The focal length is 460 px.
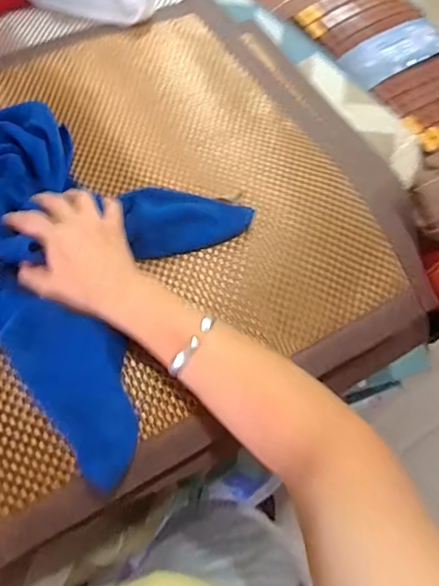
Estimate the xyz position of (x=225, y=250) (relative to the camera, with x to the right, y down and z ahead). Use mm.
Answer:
(5, -53, 531)

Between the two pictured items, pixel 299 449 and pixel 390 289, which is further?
pixel 390 289

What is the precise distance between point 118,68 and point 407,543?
54.0 centimetres

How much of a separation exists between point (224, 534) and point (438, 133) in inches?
24.47

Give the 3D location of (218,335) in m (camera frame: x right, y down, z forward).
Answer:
(-0.003, 0.028, 0.391)

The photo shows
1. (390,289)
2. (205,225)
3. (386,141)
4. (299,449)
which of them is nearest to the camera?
(299,449)

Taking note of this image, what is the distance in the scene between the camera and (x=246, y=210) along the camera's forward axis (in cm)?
45.9

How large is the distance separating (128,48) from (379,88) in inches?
14.11

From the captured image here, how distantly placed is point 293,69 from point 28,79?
35.5 cm

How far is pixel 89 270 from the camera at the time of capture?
1.257ft

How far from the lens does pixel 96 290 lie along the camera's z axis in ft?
1.266

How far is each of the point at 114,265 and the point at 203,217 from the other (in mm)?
114

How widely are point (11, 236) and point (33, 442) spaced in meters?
0.169

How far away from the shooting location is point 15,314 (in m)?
0.376

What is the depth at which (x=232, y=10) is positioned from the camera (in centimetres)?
62.9

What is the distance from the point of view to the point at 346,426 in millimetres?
363

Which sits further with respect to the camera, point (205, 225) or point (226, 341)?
point (205, 225)

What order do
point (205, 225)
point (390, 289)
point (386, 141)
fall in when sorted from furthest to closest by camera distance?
point (386, 141) → point (390, 289) → point (205, 225)

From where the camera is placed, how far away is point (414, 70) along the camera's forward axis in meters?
0.645

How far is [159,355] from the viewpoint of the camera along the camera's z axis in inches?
15.49

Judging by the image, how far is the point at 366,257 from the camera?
0.509 metres

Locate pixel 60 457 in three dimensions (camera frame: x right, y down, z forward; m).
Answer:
(-0.130, 0.125, 0.397)

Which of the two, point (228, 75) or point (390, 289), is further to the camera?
point (228, 75)
